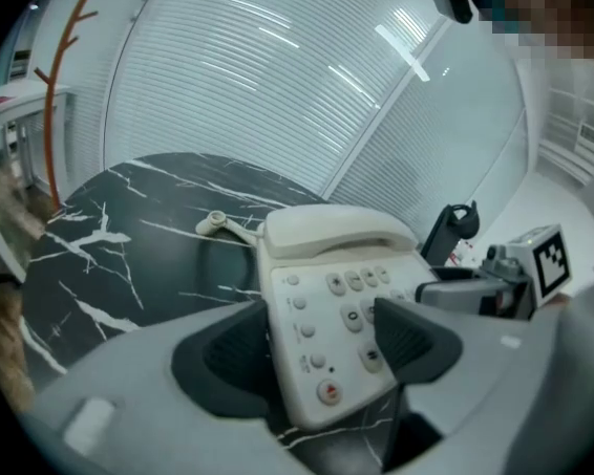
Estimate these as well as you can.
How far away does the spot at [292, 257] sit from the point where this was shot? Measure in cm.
~11.0 cm.

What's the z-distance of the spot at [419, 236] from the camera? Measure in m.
~1.058 m.

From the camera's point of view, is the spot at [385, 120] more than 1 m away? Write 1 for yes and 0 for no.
0

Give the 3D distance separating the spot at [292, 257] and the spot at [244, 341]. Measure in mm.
~60 mm.

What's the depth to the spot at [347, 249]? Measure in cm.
~11.9 cm.

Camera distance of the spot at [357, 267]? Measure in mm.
~114 mm.

